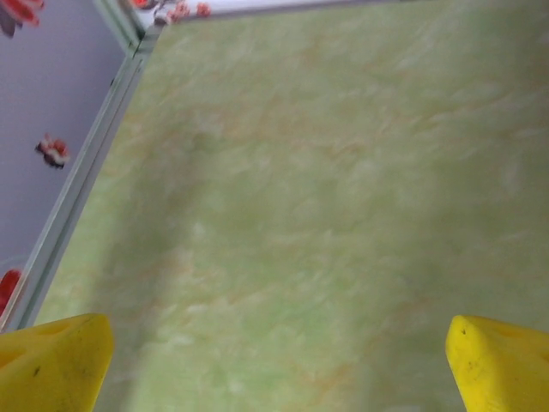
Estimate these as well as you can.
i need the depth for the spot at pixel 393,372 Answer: Close to 22.2 centimeters.
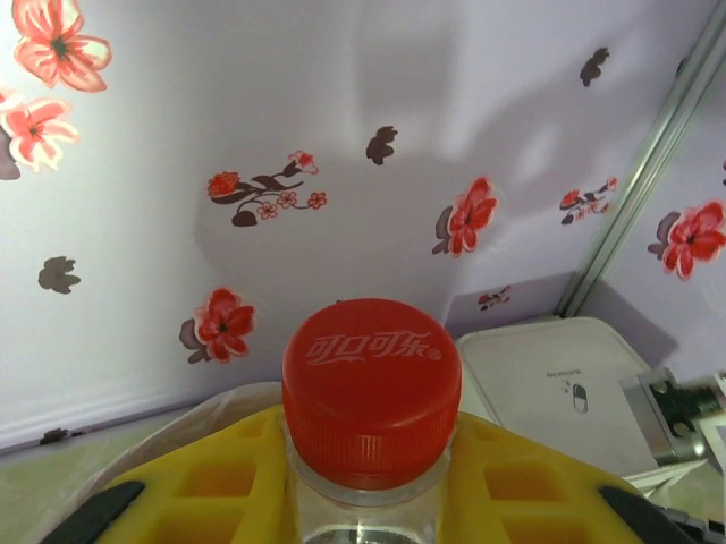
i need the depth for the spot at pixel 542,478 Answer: Close to 7.0 centimeters.
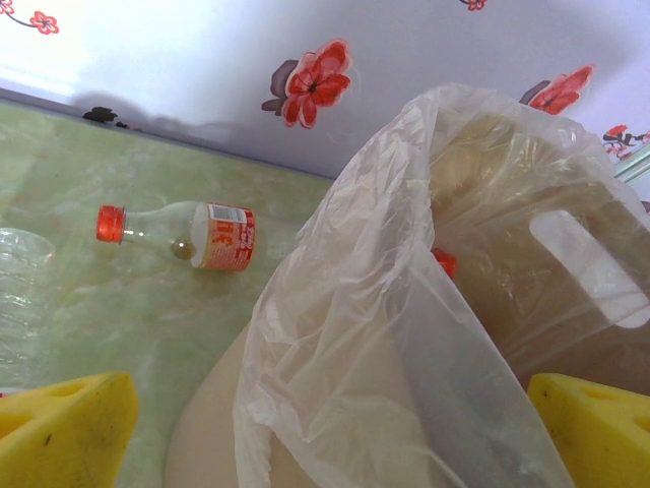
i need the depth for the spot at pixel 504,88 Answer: Close to 51.3 centimeters.
